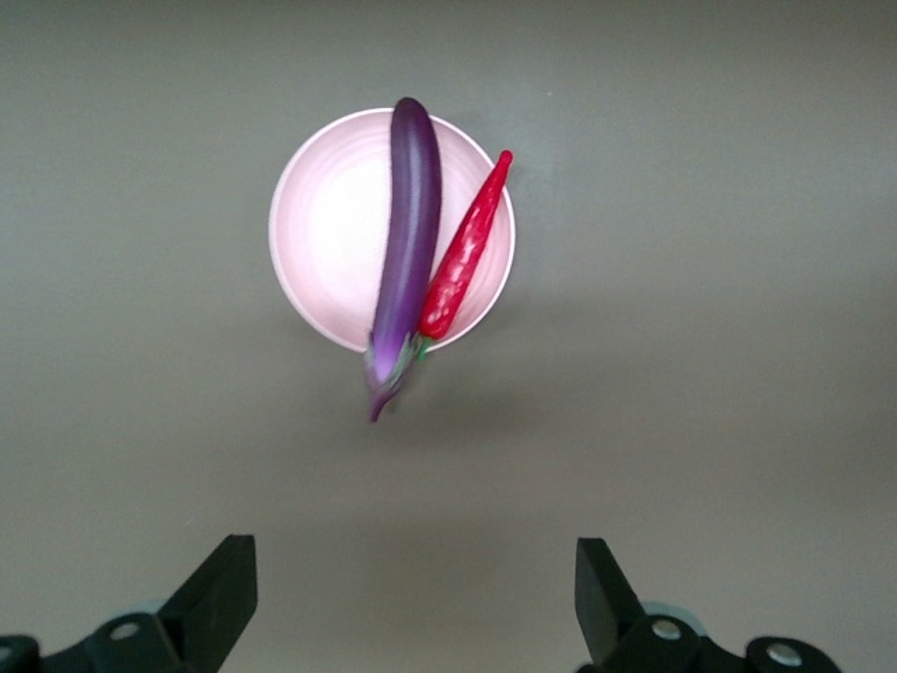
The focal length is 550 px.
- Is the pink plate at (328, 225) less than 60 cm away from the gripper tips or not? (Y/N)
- Y.
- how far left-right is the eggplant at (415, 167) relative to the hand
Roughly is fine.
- 2 cm left.
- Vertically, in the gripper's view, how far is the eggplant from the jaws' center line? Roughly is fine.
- 17 cm up.
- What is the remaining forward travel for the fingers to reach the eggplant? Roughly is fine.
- 25 cm.
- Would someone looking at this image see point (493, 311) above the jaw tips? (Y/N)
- Y.
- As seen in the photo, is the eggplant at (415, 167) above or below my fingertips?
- Above.
